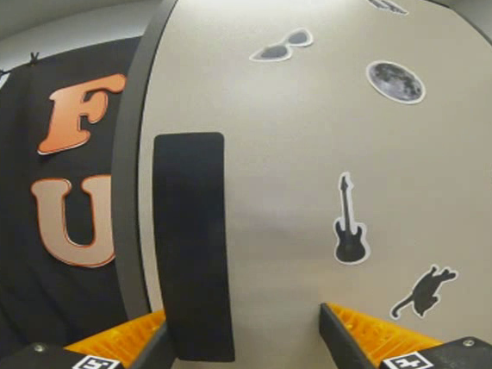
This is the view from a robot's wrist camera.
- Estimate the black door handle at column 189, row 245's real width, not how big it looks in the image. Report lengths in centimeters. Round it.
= 3
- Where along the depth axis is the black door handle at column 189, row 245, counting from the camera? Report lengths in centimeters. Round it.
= 12
